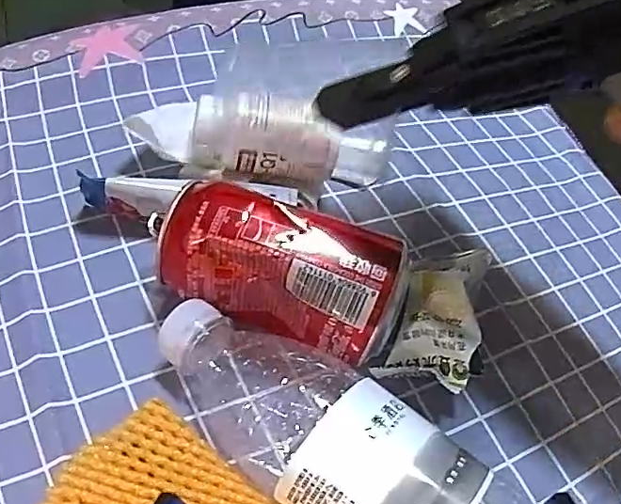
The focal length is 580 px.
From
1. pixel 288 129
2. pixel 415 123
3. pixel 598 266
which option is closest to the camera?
pixel 288 129

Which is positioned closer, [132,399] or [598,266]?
[132,399]

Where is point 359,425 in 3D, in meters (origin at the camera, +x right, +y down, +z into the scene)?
(0.018, 0.063, 0.205)

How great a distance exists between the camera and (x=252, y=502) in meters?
0.213

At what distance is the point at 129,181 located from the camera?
300 millimetres

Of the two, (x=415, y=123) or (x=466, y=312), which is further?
(x=415, y=123)

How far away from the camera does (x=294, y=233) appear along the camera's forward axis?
0.807ft

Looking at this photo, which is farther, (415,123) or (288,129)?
(415,123)

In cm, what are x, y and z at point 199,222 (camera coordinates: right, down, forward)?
(-4.8, -1.4, 24.9)

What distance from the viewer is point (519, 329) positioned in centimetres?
31.3

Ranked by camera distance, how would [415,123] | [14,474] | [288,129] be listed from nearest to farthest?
[14,474] < [288,129] < [415,123]

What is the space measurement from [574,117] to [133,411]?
81.9 centimetres

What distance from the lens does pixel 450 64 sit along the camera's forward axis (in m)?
0.195

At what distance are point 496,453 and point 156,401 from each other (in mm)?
165

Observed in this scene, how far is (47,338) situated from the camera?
26.3 cm

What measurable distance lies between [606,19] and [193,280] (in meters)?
0.194

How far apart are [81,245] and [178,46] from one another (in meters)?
0.187

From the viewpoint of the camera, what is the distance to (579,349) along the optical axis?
31.3 cm

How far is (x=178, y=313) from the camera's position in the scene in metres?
0.247

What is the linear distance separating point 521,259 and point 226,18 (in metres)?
0.289

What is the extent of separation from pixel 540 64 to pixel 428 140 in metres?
0.223

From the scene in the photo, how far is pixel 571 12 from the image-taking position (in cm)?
15.7

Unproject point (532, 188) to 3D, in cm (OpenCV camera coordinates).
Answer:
(15.9, -5.0, 39.9)
